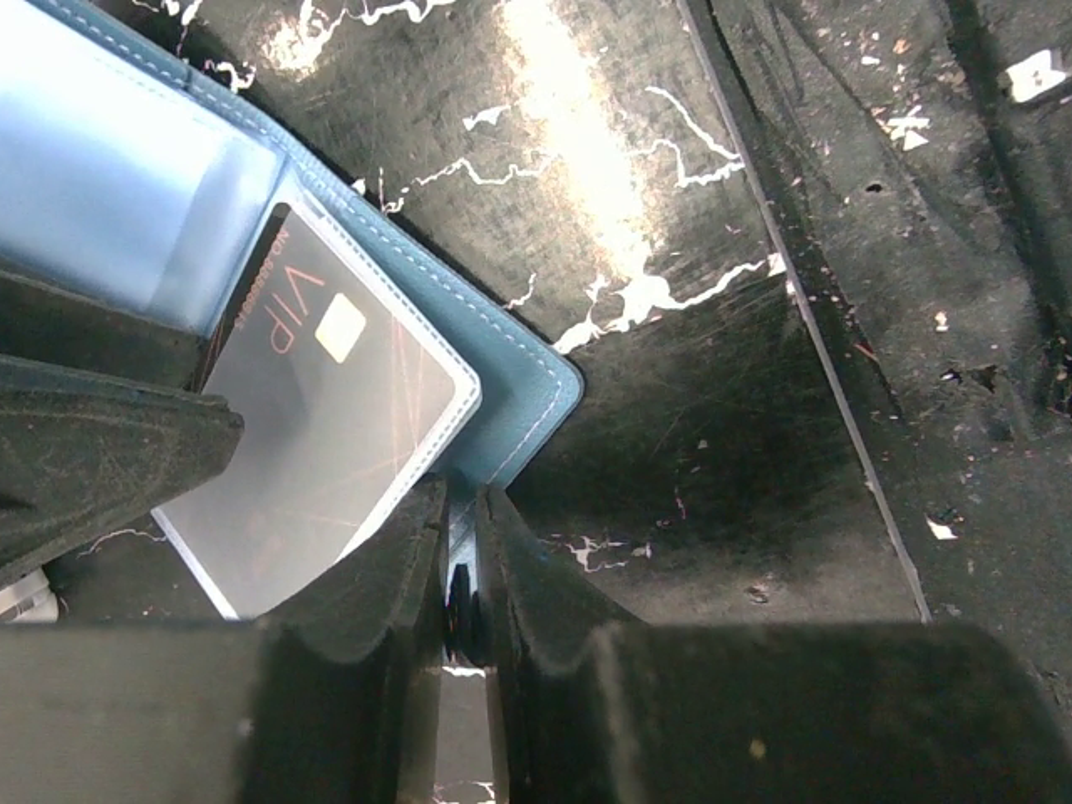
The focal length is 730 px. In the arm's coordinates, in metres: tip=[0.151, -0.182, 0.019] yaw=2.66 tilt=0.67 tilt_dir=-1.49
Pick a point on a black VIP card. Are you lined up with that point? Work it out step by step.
Black VIP card: at (349, 386)
Where the gripper would land, going straight down: (469, 485)
Offset right in the picture ≈ -0.021 m
Offset up in the picture ≈ 0.022 m
Picture right, in the arm's axes = (cos(yaw), sin(yaw)) = (cos(2.66), sin(2.66)) = (-0.886, 0.463)
Picture up, in the arm's axes = (-sin(yaw), cos(yaw)) = (-0.463, -0.886)
Move = offset right · picture right + offset up · picture up = -0.021 · (-0.886, 0.463) + 0.022 · (-0.463, -0.886) = (0.008, -0.029) m
Target = tip + move = (0.151, -0.182) + (0.008, -0.029) = (0.159, -0.211) m
Distance to move = √(0.008² + (-0.029)²) = 0.030 m
Lined up (within 0.02 m)? 0.030 ≥ 0.02, so no
